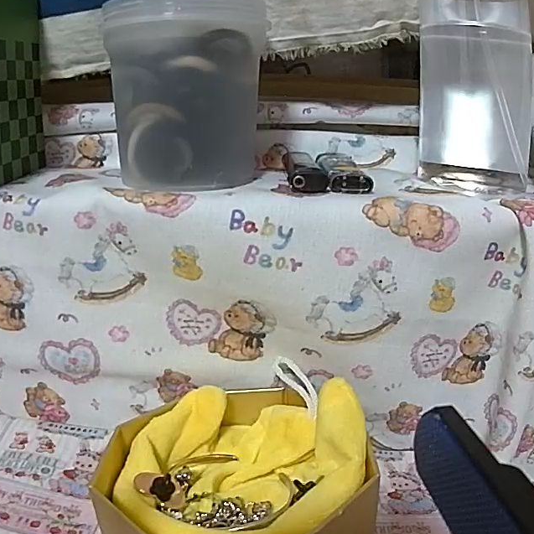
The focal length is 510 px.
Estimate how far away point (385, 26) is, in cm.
27.7
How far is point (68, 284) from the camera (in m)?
0.271
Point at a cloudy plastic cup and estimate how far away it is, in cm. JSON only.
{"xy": [182, 51], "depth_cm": 24.5}
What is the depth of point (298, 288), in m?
0.246
